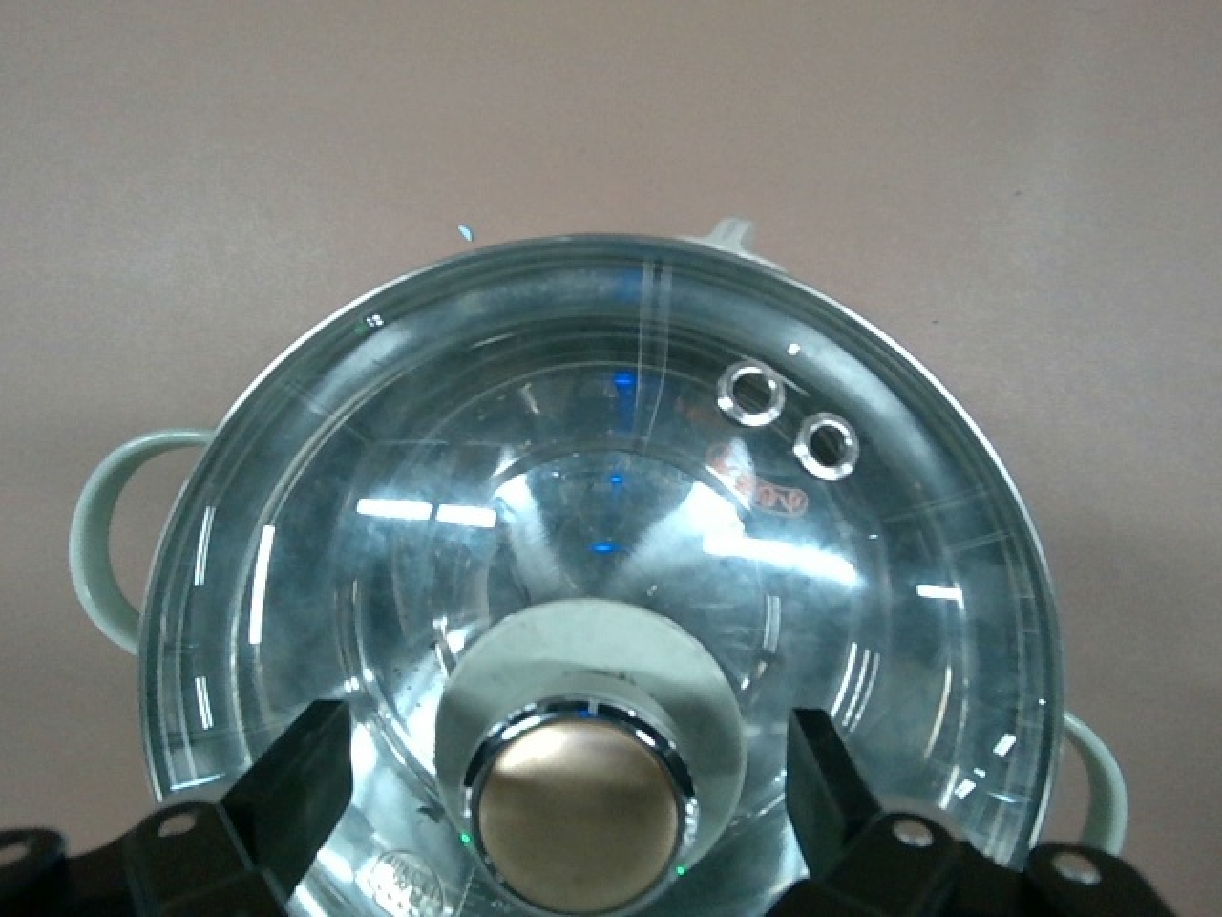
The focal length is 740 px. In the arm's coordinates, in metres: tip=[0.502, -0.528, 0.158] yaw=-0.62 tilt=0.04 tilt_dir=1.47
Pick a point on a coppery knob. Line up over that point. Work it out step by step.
Coppery knob: at (573, 814)
Going straight down, the gripper lands at: (570, 746)
Error right in the picture ≈ 0.004 m
Error up in the picture ≈ 0.002 m
Picture right, in the arm's axes = (cos(yaw), sin(yaw)) = (cos(-0.62), sin(-0.62)) = (0.814, -0.581)
Picture up, in the arm's axes = (-sin(yaw), cos(yaw)) = (0.581, 0.814)
Move = error right × picture right + error up × picture up = 0.004 × (0.814, -0.581) + 0.002 × (0.581, 0.814) = (0.004, -0.001) m
Target = tip + move = (0.502, -0.528) + (0.004, -0.001) = (0.506, -0.529) m
Distance to move = √(0.004² + (-0.001)²) = 0.004 m
Lined up before the move (within 0.02 m)? 0.004 < 0.02, so yes
